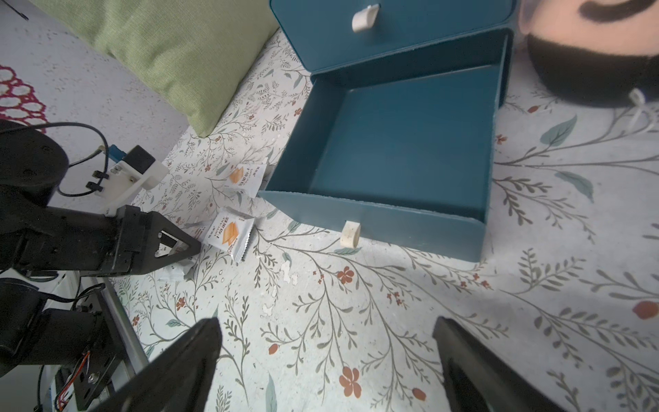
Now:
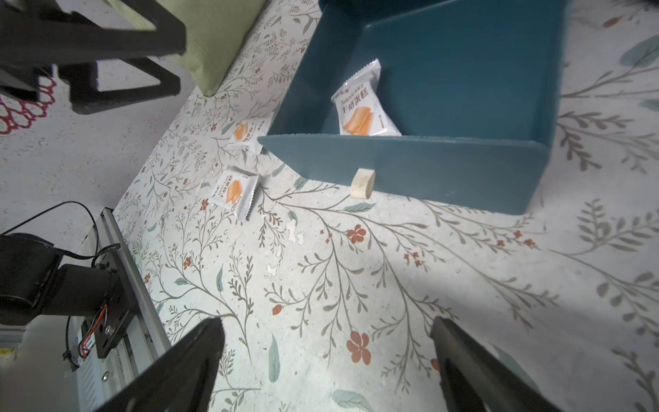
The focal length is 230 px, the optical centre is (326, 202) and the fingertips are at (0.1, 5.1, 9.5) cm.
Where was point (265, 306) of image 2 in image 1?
[261, 345]
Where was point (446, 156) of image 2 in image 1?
[415, 220]
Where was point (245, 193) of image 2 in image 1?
[241, 235]
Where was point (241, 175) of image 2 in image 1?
[237, 217]
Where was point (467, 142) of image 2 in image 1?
[429, 214]
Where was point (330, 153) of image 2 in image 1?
[322, 208]
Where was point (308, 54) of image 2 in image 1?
[301, 118]
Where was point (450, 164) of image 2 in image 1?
[418, 225]
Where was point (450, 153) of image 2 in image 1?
[418, 219]
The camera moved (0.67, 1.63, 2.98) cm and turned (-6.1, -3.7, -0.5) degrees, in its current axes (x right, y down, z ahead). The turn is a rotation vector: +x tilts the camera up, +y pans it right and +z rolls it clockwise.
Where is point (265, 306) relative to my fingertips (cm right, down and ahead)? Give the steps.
Same point in image 1: (261, 345)
Lens distortion: small
Without the rotation = (261, 345) rotated by (6.1, 3.7, 0.5) degrees = (279, 311)
Shift in x = 279 - 265 = 14 px
Pixels from centre = 279 - 326 = -47 px
Depth = (focal length · move right - pixels from centre · move ahead) / shift = (230 · 0.67 - (-47) · 2.98) / 14 = (154.1 - (-140.06)) / 14 = 294.16 / 14 = 21.0 cm
Right of the camera ≈ -5.6 cm
Down from the camera ≈ 8.9 cm
Offset = (right, down, depth) - fingertips = (-5.6, 8.9, 21.0) - (0.1, 5.1, 9.5) = (-5.7, 3.8, 11.5) cm
Between the fingers? no
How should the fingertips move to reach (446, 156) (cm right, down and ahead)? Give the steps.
Same point in image 1: (415, 220)
Lens distortion: small, but non-square pixels can throw off triangulation
Estimated depth ≈ 11.4 cm
Right of the camera ≈ 5.9 cm
Down from the camera ≈ -2.1 cm
Offset = (right, down, depth) - fingertips = (5.9, -2.1, 11.4) - (0.1, 5.1, 9.5) = (5.8, -7.2, 1.9) cm
Between the fingers? no
